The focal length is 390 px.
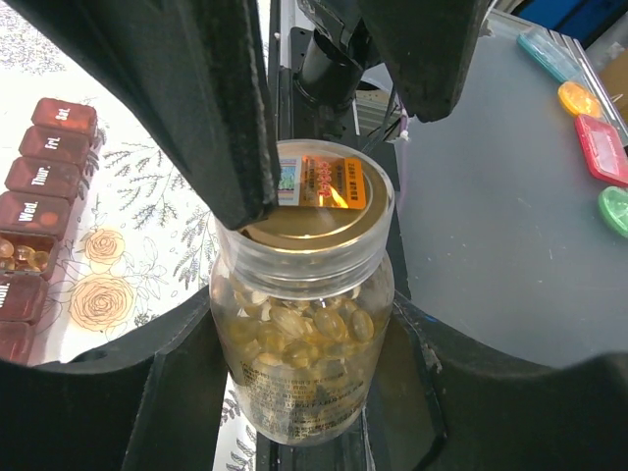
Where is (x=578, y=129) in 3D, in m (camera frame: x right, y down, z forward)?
(0.393, -0.159, 0.549)

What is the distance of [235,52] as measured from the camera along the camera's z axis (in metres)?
0.047

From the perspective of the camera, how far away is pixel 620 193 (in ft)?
1.607

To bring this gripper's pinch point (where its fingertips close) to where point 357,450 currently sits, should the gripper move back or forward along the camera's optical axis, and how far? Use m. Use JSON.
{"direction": "forward", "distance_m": 0.111}

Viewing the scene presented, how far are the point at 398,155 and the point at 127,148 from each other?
0.267m

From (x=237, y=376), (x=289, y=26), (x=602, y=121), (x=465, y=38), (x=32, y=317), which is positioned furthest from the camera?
(x=602, y=121)

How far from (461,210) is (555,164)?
204 millimetres

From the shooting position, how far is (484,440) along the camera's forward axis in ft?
0.190

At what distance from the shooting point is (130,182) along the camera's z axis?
0.302 metres

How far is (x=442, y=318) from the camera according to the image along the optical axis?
334 millimetres

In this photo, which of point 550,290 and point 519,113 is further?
point 519,113

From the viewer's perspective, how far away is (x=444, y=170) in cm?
42.7

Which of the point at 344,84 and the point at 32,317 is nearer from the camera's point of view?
the point at 32,317

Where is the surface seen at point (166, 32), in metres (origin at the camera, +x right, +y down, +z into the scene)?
(-0.018, -0.026, 0.048)

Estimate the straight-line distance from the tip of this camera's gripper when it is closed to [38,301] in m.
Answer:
0.175

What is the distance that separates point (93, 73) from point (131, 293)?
0.742 feet

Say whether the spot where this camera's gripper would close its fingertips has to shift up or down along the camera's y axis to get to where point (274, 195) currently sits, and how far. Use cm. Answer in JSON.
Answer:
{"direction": "up", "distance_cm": 2.5}

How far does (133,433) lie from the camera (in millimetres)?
62

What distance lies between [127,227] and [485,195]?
0.365 metres

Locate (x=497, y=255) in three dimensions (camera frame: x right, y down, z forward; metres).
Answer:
(0.195, 0.017, 0.391)

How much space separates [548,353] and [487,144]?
25.4 centimetres

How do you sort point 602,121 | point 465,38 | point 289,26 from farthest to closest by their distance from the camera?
point 602,121
point 289,26
point 465,38

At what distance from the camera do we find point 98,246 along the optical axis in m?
0.271

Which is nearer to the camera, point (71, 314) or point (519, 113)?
point (71, 314)

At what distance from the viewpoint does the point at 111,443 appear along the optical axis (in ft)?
0.194

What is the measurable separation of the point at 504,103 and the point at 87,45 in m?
0.588

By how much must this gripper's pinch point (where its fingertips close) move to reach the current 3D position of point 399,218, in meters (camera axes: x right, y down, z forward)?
(0.092, -0.038, 0.223)
